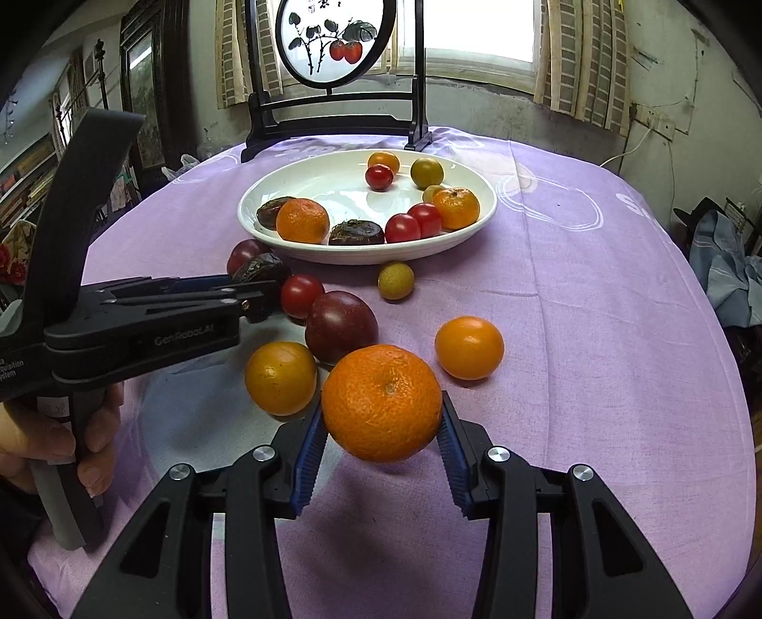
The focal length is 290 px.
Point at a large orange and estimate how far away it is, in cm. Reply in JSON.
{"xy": [382, 396], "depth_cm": 9.7}
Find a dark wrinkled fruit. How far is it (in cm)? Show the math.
Position in the image: (355, 231)
Edge pixels: (330, 233), (383, 231)
Size in the image = √((383 − 330)² + (233 − 231)²) = 53 px
Actual size ≈ 3.9 cm
Distance = focal length × actual size / size in the image = 290 × 3.9 / 53 = 21.3 cm
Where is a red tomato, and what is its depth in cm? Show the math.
Position in the image: (403, 228)
Edge pixels: (384, 230), (419, 225)
Size in the image = √((419 − 384)² + (230 − 225)²) = 35 px
Actual size ≈ 2.6 cm
Distance = focal length × actual size / size in the image = 290 × 2.6 / 35 = 21.5 cm
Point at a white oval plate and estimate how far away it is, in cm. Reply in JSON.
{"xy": [332, 179], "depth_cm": 33.3}
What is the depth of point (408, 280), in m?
0.19
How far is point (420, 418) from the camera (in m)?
0.10
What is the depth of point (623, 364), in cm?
15.1
